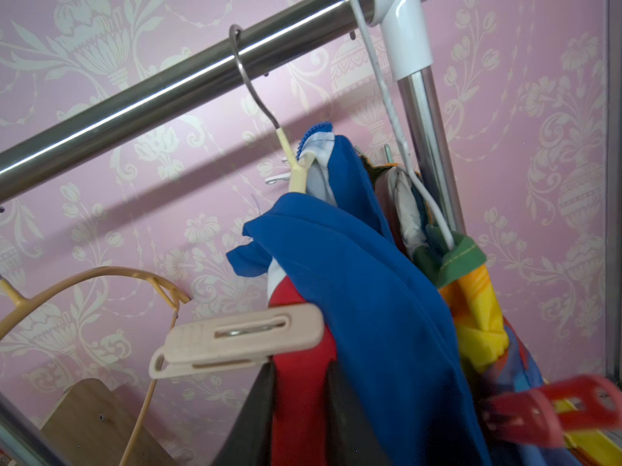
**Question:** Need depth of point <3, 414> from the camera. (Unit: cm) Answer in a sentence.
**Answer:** Relative to the camera, point <3, 414> sits at a depth of 19.0 cm.

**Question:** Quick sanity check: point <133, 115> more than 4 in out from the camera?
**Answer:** Yes.

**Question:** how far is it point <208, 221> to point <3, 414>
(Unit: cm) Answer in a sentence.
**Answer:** The estimated distance from point <3, 414> to point <208, 221> is 24.4 cm.

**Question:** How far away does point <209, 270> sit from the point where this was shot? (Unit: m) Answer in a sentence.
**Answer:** The range from the camera to point <209, 270> is 0.387 m.

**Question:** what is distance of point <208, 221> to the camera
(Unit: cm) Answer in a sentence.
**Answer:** Looking through the camera, point <208, 221> is about 36.6 cm away.

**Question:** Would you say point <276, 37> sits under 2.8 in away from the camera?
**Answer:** No.

